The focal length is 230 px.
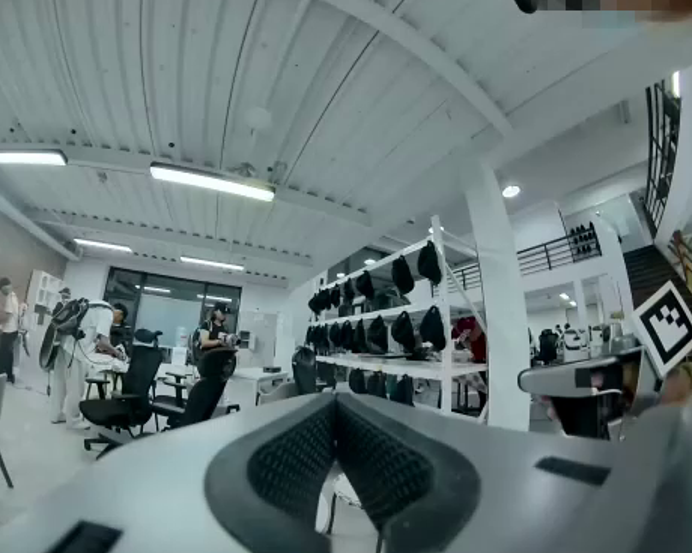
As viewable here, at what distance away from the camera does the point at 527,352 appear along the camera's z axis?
4.033 feet

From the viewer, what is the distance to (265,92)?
4.488 feet

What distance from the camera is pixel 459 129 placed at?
1689mm

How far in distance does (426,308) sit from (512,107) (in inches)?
65.67

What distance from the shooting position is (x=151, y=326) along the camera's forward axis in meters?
3.79

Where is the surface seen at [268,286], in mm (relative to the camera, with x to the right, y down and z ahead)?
(-1852, 230, 5219)

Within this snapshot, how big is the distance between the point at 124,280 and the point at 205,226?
2874 millimetres

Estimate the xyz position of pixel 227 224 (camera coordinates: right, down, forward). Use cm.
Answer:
(-181.4, -81.8, 319.5)

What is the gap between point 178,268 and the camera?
4323mm

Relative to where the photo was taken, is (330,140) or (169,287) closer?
(330,140)

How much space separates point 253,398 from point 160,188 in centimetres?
279.8

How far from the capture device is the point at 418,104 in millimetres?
1497

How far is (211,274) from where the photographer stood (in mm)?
4635

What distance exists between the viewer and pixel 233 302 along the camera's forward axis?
187.31 inches

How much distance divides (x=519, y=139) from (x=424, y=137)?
795 mm

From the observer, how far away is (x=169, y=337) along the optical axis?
394.4cm

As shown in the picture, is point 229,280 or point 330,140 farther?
point 229,280

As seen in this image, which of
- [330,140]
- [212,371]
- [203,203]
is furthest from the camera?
[203,203]

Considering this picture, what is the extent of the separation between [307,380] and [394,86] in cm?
242.3

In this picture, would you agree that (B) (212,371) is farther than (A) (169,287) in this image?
No

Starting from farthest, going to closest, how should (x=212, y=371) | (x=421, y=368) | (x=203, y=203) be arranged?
(x=203, y=203)
(x=421, y=368)
(x=212, y=371)

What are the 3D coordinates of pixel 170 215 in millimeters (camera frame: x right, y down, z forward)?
(-2608, -942, 2795)

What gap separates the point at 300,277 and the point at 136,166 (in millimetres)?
3813
